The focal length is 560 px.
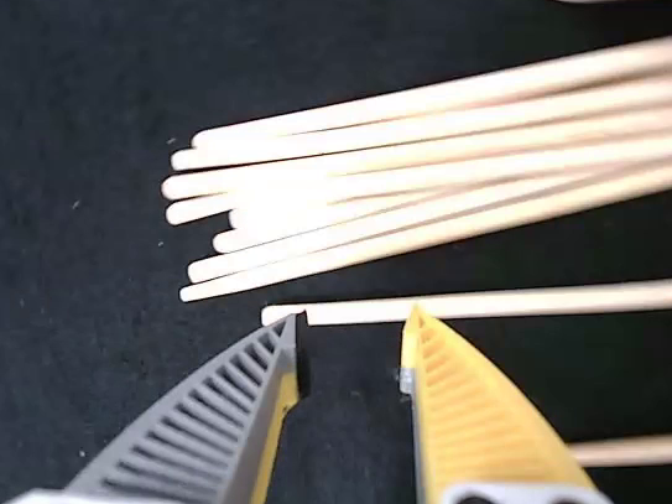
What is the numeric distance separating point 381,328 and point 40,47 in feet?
0.39

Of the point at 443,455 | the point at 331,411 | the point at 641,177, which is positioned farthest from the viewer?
the point at 331,411

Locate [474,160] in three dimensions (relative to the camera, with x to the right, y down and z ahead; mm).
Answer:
(35, -23, 143)

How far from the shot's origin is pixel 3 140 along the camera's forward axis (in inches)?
6.00

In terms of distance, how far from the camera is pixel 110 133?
150mm

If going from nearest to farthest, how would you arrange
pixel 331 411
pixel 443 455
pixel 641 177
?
pixel 443 455, pixel 641 177, pixel 331 411

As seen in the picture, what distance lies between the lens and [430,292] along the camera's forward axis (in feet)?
0.51

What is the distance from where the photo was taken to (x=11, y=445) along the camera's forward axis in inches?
6.83

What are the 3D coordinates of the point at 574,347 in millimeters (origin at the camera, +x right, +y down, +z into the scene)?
(66, 26, 157)

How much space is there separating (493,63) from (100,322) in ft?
0.42

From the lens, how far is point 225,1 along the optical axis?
142 millimetres

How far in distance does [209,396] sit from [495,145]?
9.1 cm

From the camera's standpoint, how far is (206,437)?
0.09 m

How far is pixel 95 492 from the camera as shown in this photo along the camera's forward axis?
7.9cm

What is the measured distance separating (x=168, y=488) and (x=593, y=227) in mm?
121

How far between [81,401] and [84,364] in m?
0.01

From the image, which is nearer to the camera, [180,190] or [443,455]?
[443,455]

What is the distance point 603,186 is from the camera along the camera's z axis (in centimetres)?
14.3

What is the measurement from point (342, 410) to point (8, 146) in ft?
0.39

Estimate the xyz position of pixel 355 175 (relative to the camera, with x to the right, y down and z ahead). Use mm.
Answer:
(5, -20, 146)

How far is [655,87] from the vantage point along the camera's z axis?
0.14 m

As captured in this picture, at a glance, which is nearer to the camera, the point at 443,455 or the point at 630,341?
the point at 443,455

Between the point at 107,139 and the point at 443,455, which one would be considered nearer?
the point at 443,455
